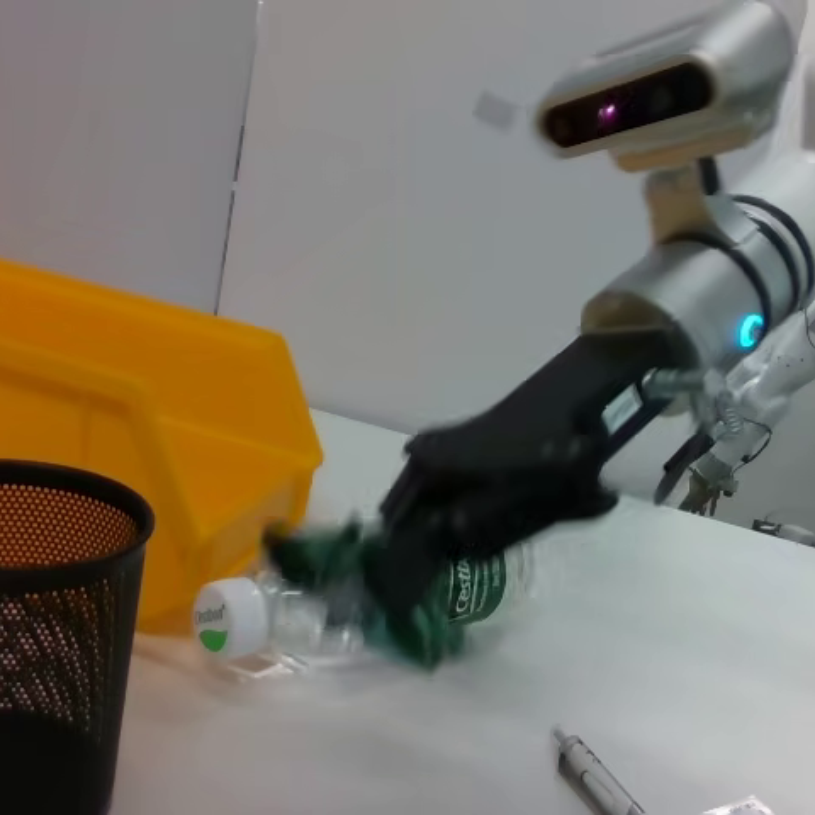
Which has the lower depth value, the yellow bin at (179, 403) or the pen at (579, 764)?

the pen

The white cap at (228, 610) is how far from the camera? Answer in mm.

approximately 415 millimeters

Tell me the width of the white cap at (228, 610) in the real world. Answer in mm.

approximately 31 millimeters

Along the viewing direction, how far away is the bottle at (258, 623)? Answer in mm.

approximately 420 millimeters

